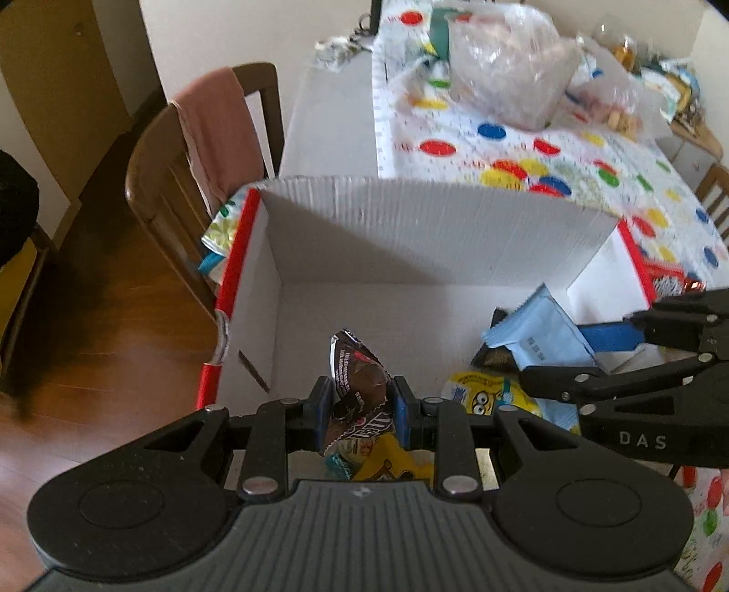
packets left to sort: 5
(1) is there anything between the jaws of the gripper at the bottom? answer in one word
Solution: yes
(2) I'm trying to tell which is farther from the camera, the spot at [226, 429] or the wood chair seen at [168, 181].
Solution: The wood chair seen at [168, 181]
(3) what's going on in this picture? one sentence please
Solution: a black gripper has a shiny brown packet between its jaws over a white box with red edges, with more packets inside and a dotty tablecloth behind it.
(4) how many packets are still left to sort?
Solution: 5 packets left
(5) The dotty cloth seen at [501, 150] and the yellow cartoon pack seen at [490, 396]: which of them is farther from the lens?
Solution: The dotty cloth
